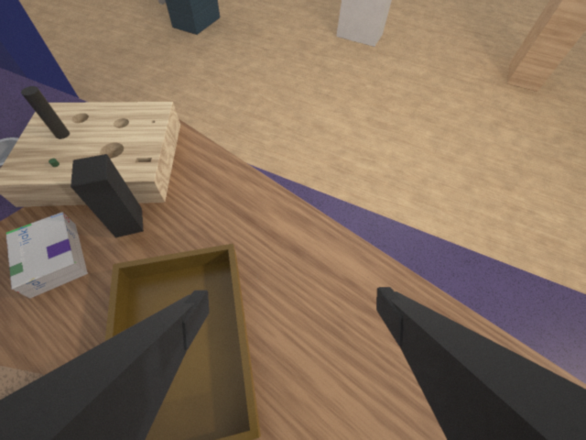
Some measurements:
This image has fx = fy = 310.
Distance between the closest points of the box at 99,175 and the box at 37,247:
4 centimetres
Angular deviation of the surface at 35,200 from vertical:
0 degrees
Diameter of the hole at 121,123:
2 centimetres
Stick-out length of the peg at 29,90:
6 centimetres
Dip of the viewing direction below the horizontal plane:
57 degrees
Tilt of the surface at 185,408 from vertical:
90 degrees
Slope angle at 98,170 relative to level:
0 degrees
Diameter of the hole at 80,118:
2 centimetres
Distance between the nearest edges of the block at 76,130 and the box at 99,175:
1 centimetre
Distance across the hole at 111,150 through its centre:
3 centimetres
